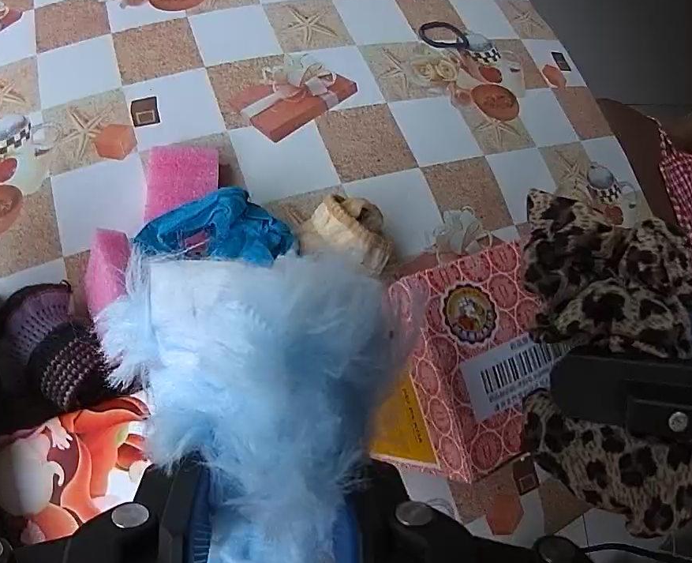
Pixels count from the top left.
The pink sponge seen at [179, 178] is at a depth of 29 centimeters.
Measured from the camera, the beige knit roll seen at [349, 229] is 27 centimeters away.
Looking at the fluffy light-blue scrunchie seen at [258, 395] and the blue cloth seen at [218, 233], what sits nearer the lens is the fluffy light-blue scrunchie.
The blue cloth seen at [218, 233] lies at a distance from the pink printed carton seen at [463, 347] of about 14 centimeters.
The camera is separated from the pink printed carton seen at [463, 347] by 16 centimeters.
